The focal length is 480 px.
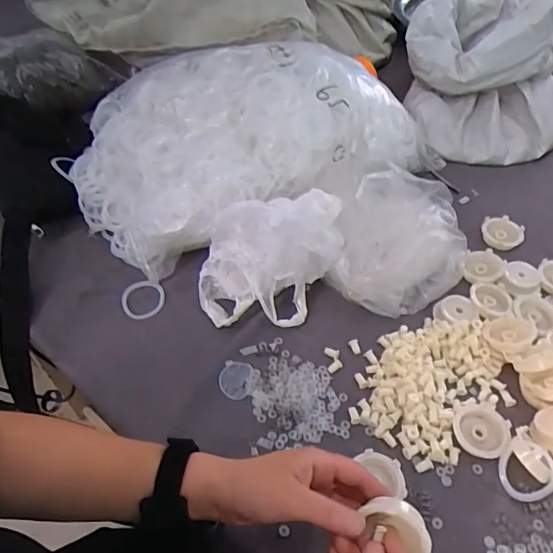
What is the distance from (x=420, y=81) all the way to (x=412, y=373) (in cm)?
54.1

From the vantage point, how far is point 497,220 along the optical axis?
0.677 m

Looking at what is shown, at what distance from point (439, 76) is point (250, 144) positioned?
38.2 centimetres

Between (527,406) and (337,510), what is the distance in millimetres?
285

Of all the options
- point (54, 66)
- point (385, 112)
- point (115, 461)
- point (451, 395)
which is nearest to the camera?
point (115, 461)

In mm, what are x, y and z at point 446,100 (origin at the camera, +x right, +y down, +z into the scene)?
(289, -300, 823)

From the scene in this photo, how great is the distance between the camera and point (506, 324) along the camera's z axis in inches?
22.12

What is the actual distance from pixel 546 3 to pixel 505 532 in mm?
712

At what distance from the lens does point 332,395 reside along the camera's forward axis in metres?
0.519

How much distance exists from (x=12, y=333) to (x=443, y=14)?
809 millimetres

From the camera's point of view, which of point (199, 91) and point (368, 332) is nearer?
point (368, 332)

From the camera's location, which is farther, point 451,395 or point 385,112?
point 385,112

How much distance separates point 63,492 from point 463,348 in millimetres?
420

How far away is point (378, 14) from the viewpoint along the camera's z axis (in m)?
0.954

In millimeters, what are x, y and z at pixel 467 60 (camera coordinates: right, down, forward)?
(303, -342, 766)

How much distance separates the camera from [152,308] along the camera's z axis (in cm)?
59.3

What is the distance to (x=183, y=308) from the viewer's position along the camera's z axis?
59.3 centimetres

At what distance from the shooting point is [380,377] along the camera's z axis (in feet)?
1.721

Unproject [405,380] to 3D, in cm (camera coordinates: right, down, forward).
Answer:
(13.8, 11.1, 51.6)

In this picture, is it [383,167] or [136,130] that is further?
[136,130]

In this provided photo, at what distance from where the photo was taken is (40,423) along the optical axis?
38.3cm

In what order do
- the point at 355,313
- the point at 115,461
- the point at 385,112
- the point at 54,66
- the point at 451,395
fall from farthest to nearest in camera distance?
the point at 54,66 > the point at 385,112 > the point at 355,313 > the point at 451,395 > the point at 115,461

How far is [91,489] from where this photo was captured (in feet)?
1.192
